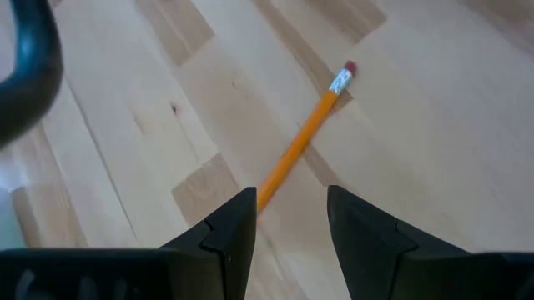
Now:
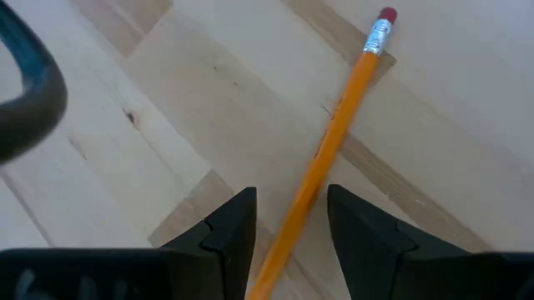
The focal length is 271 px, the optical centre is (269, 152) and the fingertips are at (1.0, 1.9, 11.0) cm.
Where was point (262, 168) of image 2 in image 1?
[251, 158]
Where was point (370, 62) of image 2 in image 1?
[331, 99]
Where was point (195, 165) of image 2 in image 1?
[209, 148]
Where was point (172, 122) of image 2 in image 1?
[199, 117]
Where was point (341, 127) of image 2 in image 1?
[304, 139]
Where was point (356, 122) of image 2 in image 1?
[317, 138]
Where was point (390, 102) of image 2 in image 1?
[342, 126]
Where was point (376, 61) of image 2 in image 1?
[336, 98]
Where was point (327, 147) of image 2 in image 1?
[294, 150]
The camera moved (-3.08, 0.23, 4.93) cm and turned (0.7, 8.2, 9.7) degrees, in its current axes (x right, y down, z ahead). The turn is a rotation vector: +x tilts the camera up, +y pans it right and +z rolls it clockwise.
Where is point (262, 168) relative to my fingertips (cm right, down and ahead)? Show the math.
Same point in image 1: (251, 158)
Lens distortion: small
With the camera's turn undone = (251, 158) rotated by (-0.7, -8.2, -9.7) degrees = (213, 168)
Disparity in x = 213 - 262 = -49 px
Pixels from centre = 213 - 269 = -56 px
Depth = (focal length * move right - pixels from centre * move ahead) / disparity = (271 * (-3.08) - (-56) * 4.93) / (-49) = (-834.68 - (-276.08)) / (-49) = -558.6 / (-49) = 11.4 cm
Right of the camera = (x - centre x) * depth / focal length = (262 - 269) * 11.4 / 271 = -0.3 cm
Down from the camera = (y - centre y) * depth / focal length = (168 - 152) * 11.4 / 271 = 0.7 cm
From the fingertips = (right, down, depth) - fingertips = (-0.3, 0.7, 11.4) - (1.0, 1.9, 11.0) = (-1.3, -1.2, 0.4) cm
If I closed now, would that point be between the fingertips? maybe
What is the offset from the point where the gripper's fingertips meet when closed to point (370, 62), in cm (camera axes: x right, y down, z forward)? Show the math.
Same point in image 1: (331, 99)
Lens distortion: small
With the camera's turn undone = (331, 99) rotated by (-0.7, -8.2, -9.7) degrees = (282, 97)
Disparity in x = 282 - 370 = -88 px
Pixels from centre = 282 - 269 = 13 px
Depth = (focal length * move right - pixels from centre * move ahead) / disparity = (271 * (-3.08) - 13 * 4.93) / (-88) = (-834.68 - 64.09) / (-88) = -898.77 / (-88) = 10.2 cm
Right of the camera = (x - centre x) * depth / focal length = (370 - 269) * 10.2 / 271 = 3.8 cm
Down from the camera = (y - centre y) * depth / focal length = (62 - 152) * 10.2 / 271 = -3.4 cm
From the fingertips = (right, down, depth) - fingertips = (3.8, -3.4, 10.2) - (1.0, 1.9, 11.0) = (2.8, -5.3, -0.8) cm
If I closed now, would that point be between the fingertips? no
